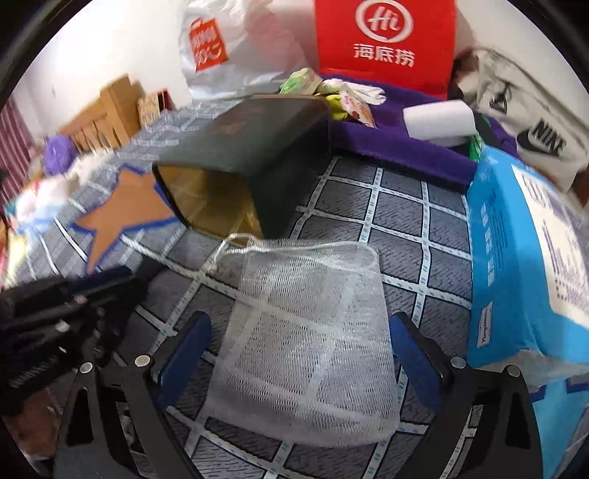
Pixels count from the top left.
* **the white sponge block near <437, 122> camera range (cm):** 17.6
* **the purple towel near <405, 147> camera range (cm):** 15.9
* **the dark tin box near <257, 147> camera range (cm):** 10.3
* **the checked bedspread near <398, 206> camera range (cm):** 15.8
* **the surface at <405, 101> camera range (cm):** 26.7
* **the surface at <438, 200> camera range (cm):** 15.9
